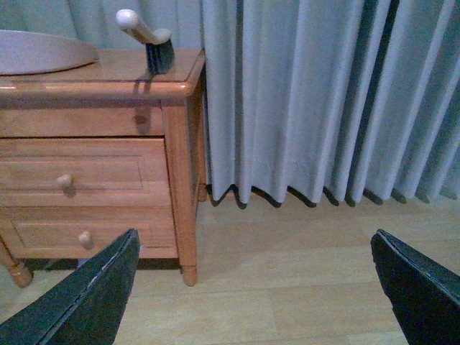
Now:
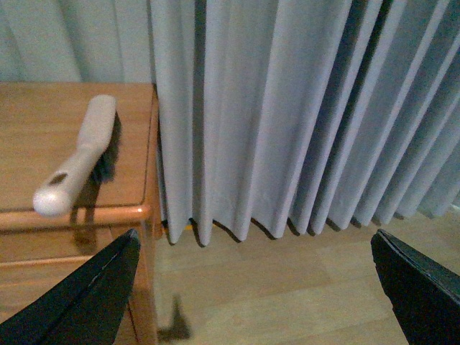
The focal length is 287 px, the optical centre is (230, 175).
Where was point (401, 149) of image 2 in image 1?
out of view
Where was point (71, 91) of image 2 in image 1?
hidden
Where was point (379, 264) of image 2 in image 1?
on the gripper
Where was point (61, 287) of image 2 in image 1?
on the gripper
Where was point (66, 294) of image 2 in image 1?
on the gripper
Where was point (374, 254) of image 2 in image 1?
on the gripper
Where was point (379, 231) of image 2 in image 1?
on the gripper
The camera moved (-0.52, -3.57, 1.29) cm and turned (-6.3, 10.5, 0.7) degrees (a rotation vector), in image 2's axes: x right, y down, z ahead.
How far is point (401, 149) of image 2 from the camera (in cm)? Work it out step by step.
Match in image 1: out of view, so can't triangulate
Depth by eye ≈ 84.5 cm
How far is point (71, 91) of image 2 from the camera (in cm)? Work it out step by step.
Match in image 1: hidden, so can't triangulate
Depth by eye ≈ 58.3 cm
